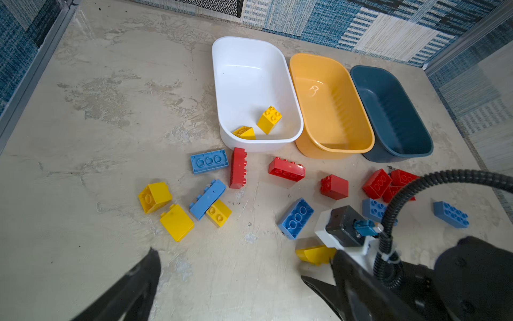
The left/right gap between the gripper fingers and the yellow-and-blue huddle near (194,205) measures 0.082 m left.
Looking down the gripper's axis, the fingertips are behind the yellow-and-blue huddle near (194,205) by 0.148 m.
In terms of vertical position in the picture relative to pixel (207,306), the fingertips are further up.
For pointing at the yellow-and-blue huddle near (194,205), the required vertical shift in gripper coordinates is down.
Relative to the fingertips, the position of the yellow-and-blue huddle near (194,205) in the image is higher.
